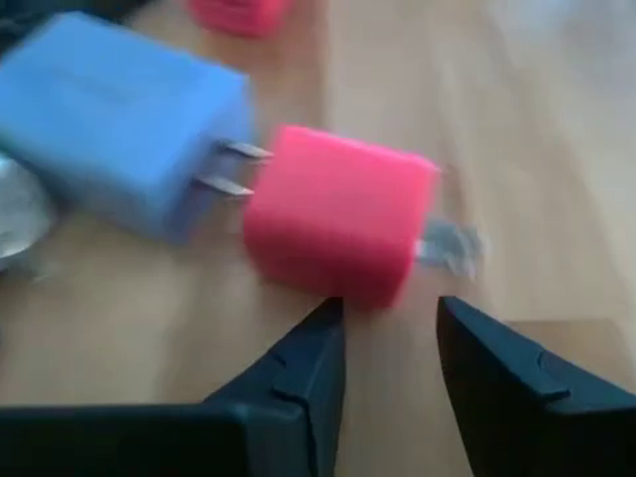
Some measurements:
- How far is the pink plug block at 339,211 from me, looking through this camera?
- Approx. 96mm.
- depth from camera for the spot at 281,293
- Approx. 121mm.
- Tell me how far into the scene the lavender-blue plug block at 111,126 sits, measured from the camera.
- Approx. 112mm.
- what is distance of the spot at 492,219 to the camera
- Approx. 136mm.
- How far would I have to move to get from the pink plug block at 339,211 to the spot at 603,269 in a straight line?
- Approx. 94mm.
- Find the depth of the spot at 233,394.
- Approx. 61mm.
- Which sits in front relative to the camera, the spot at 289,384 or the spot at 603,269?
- The spot at 289,384.
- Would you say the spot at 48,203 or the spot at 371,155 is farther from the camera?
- The spot at 48,203.
